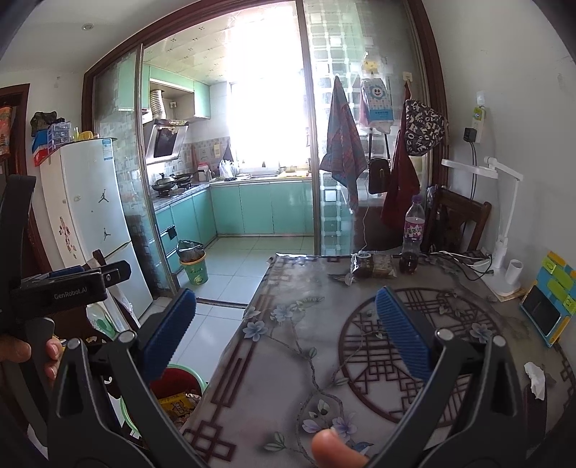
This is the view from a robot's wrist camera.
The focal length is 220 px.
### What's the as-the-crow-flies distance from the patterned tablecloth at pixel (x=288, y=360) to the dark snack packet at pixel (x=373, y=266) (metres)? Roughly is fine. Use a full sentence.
The actual distance between the patterned tablecloth at pixel (x=288, y=360) and the dark snack packet at pixel (x=373, y=266) is close to 0.39 metres.

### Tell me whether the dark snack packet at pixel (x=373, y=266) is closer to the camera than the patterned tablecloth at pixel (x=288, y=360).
No.

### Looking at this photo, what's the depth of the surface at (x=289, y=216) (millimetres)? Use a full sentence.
The camera sees the surface at (x=289, y=216) at a depth of 2823 millimetres.

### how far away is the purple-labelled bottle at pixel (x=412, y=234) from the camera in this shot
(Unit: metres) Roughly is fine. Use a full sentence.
Relative to the camera, the purple-labelled bottle at pixel (x=412, y=234) sits at a depth of 0.58 metres.

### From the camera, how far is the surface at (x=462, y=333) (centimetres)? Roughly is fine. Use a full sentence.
The surface at (x=462, y=333) has a depth from the camera of 36 centimetres.

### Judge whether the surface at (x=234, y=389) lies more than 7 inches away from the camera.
Yes.

